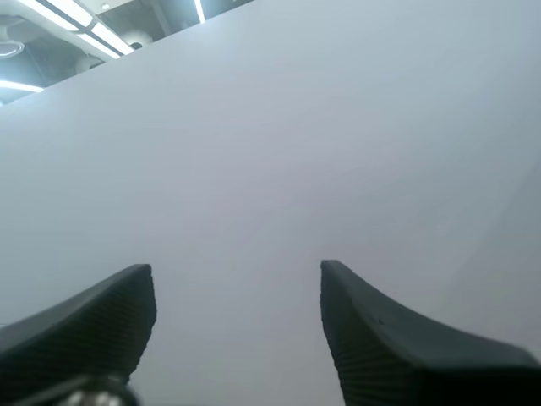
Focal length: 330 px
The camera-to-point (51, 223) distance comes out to 0.443 metres.
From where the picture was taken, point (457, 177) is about 0.492 metres away.
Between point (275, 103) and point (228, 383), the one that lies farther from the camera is point (228, 383).
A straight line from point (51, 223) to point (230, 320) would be 0.286 metres long.
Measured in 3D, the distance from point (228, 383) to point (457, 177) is 0.482 metres.
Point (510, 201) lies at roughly 0.513 metres from the camera.
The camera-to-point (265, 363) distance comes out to 0.524 metres.
